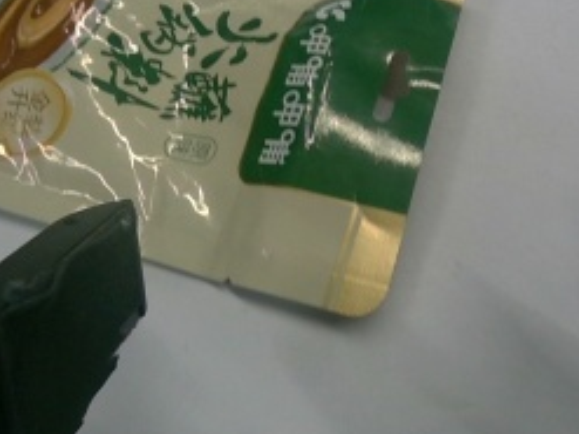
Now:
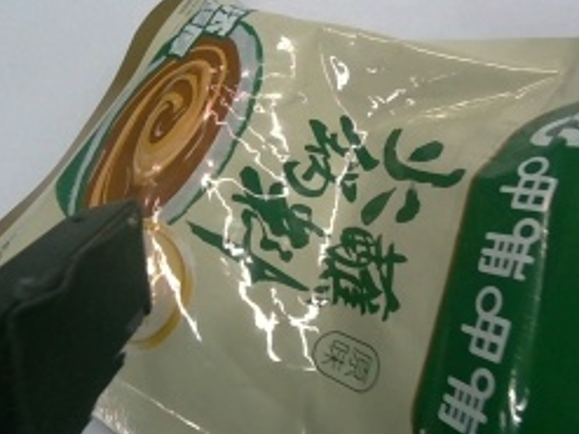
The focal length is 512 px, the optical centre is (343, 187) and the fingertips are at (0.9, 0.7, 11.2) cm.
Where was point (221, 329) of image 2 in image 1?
[94, 135]
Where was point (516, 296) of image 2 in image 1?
[308, 93]
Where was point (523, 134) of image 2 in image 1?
[311, 12]
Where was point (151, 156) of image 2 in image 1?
[33, 27]
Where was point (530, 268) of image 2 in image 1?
[316, 80]
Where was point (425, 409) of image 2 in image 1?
[249, 160]
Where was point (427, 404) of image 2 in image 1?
[250, 157]
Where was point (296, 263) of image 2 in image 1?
[151, 94]
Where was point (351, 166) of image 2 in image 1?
[191, 35]
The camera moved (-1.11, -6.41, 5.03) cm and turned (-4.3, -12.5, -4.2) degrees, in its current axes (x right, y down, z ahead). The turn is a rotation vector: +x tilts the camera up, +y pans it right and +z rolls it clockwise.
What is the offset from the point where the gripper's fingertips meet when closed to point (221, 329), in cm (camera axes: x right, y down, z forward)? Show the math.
In image 1: (94, 135)
Lens distortion: small
Corrected for the turn = (94, 135) rotated by (4.3, 12.5, 4.2) degrees = (224, 88)
Disparity in y = 88 - 329 = -241 px
Pixels from centre = 88 - 187 = -99 px
Depth = (focal length × move down - pixels from centre × move ahead) / disparity = (512 × (-6.41) - (-99) × 5.03) / (-241) = (-3281.92 - (-497.97)) / (-241) = -2783.95 / (-241) = 11.6 cm
Right of the camera = (x - centre x) × depth / focal length = (221 - 343) × 11.6 / 512 = -2.8 cm
Down from the camera = (y - centre y) × depth / focal length = (329 - 187) × 11.6 / 512 = 3.2 cm
From the fingertips = (right, down, depth) - fingertips = (-2.8, 3.2, 11.6) - (0.9, 0.7, 11.2) = (-3.7, 2.5, 0.4) cm
Between the fingers? no
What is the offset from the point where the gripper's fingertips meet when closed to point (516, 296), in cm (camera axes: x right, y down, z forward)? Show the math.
In image 1: (308, 93)
Lens distortion: small
Corrected for the turn = (308, 93) rotated by (4.3, 12.5, 4.2) degrees = (429, 53)
Disparity in y = 53 - 296 = -243 px
Pixels from centre = 53 - 187 = -134 px
Depth = (focal length × move down - pixels from centre × move ahead) / disparity = (512 × (-6.41) - (-134) × 5.03) / (-243) = (-3281.92 - (-674.02)) / (-243) = -2607.9 / (-243) = 10.7 cm
Right of the camera = (x - centre x) × depth / focal length = (516 - 343) × 10.7 / 512 = 3.6 cm
Down from the camera = (y - centre y) × depth / focal length = (296 - 187) × 10.7 / 512 = 2.3 cm
From the fingertips = (right, down, depth) - fingertips = (3.6, 2.3, 10.7) - (0.9, 0.7, 11.2) = (2.7, 1.6, -0.5) cm
Between the fingers? maybe
